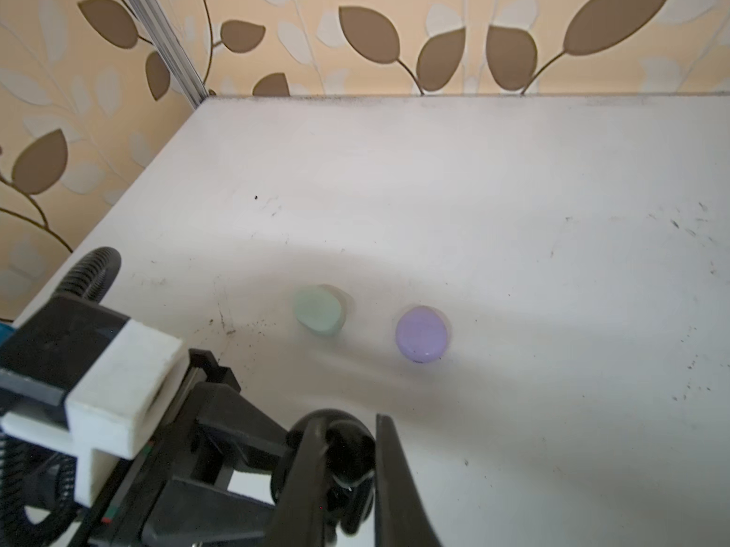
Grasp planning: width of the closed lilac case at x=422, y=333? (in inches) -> 2.0 in or so.
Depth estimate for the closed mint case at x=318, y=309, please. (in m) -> Somewhere near 0.330 m.
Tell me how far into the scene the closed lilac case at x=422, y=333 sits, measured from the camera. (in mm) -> The depth is 300 mm.
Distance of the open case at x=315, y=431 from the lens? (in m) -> 0.084 m.
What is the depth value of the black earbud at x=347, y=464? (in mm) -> 85 mm from the camera.
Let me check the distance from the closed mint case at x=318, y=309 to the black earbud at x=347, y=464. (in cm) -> Estimated: 24.7 cm.
